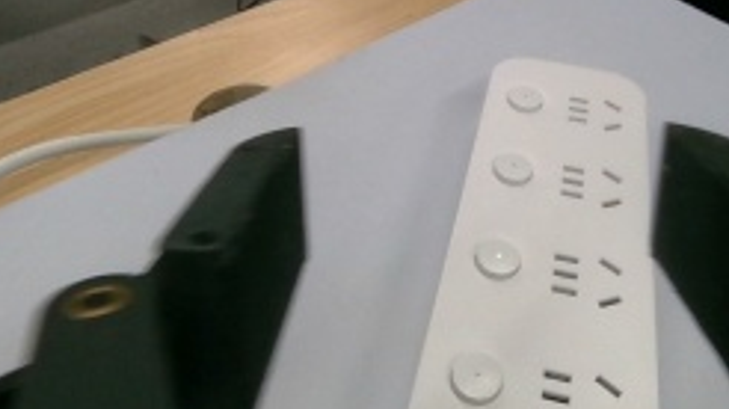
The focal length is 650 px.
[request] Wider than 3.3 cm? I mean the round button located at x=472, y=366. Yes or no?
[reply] No.
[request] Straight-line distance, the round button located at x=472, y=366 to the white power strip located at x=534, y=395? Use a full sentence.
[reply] The segment joining the round button located at x=472, y=366 and the white power strip located at x=534, y=395 has a length of 1.8 cm.
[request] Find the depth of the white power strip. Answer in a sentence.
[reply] The distance between the camera and the white power strip comes out to 17.5 cm.
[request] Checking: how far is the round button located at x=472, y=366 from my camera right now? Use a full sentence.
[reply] The round button located at x=472, y=366 appears at a camera distance of 17.9 cm.
